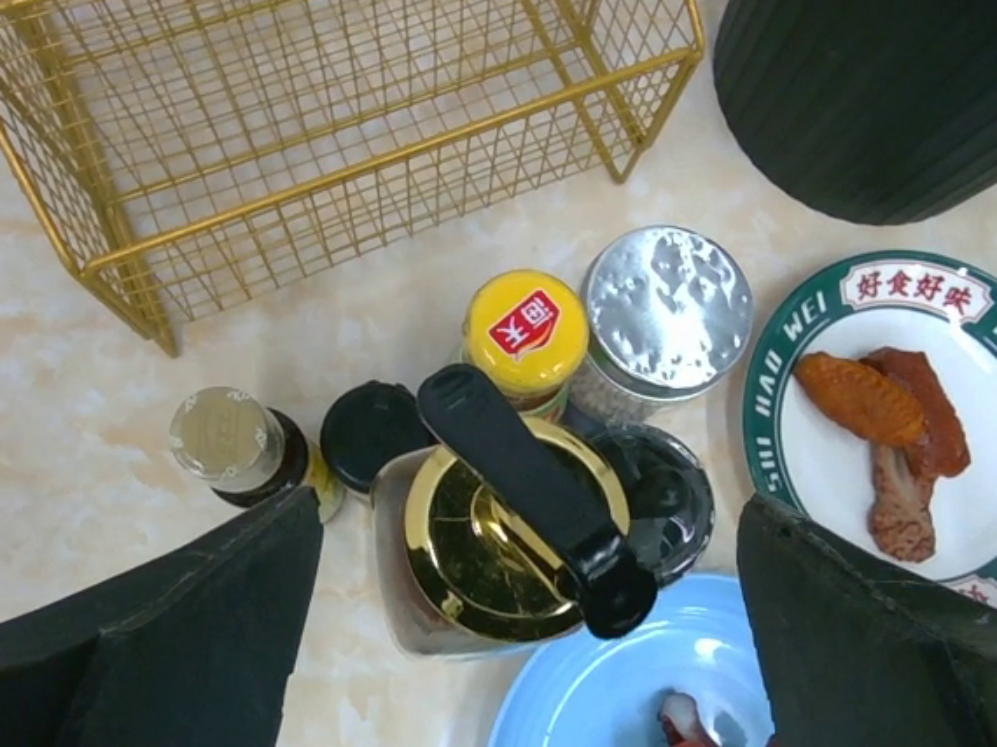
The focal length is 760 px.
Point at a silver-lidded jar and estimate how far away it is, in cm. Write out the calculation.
Location: (665, 291)
Endpoints: (656, 411), (675, 226)
Size in pixels = sqrt((675 - 656)**2 + (411 - 226)**2) = 186 px
True size ~ 6.2 cm
Distance from the camera = focal length * true size / size in pixels = 760 * 6.2 / 186 = 25.3 cm
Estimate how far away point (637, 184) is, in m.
0.422
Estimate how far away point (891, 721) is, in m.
0.085
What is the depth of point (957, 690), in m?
0.072
